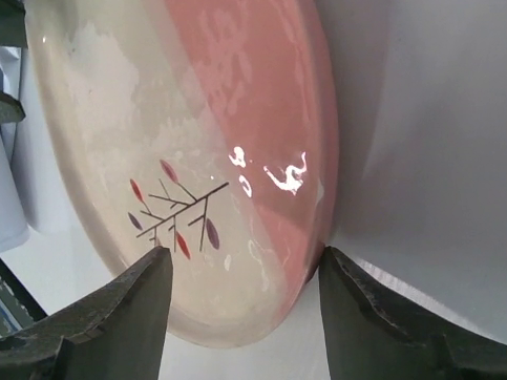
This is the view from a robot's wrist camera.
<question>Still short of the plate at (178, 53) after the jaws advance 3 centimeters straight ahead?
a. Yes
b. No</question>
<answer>a</answer>
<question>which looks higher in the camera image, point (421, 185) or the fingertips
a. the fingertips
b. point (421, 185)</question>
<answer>b</answer>
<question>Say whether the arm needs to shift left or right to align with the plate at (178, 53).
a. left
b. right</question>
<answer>a</answer>
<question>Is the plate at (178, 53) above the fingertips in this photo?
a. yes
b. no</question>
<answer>a</answer>
